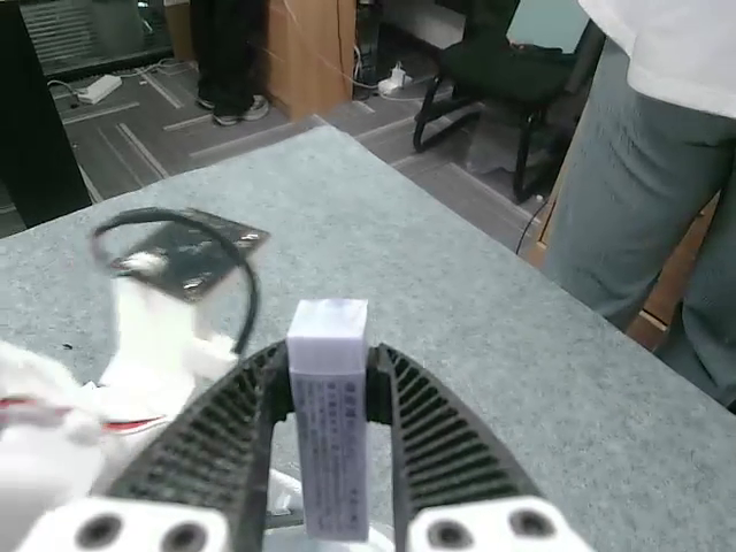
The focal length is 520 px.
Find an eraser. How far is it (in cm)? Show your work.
Location: (327, 450)
Edges: (297, 420), (366, 420)
Apparent size = 366 − 297 = 69 px
Actual size ≈ 1.7 cm
Depth = focal length × actual size ÷ apparent size = 520 × 1.7 ÷ 69 = 12.8 cm
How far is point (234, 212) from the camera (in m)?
0.588
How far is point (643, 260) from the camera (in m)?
0.658
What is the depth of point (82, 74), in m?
2.046
